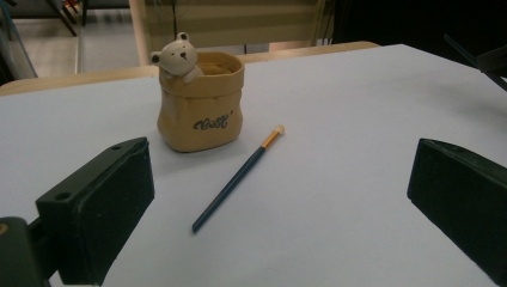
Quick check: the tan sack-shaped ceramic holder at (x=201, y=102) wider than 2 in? yes
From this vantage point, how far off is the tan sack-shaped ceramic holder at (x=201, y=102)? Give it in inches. Depth: 8.7 in.
